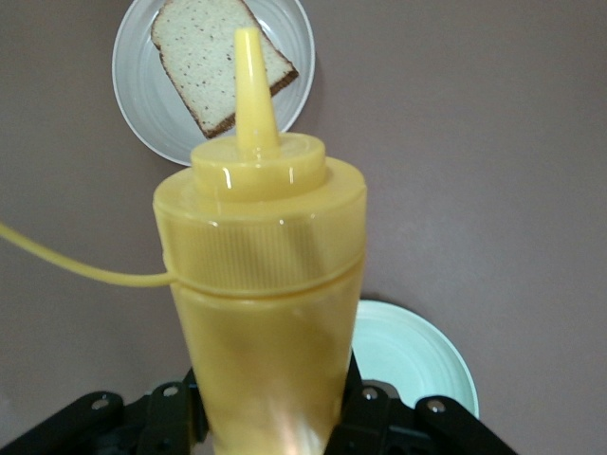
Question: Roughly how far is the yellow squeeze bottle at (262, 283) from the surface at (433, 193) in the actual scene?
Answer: 29.2 cm

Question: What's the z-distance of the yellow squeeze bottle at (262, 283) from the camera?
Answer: 8.7 cm

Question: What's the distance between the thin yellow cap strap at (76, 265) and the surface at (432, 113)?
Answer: 39.5 cm

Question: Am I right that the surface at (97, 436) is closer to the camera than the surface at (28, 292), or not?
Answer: yes

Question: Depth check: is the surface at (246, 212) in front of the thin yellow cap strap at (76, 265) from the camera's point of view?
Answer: yes

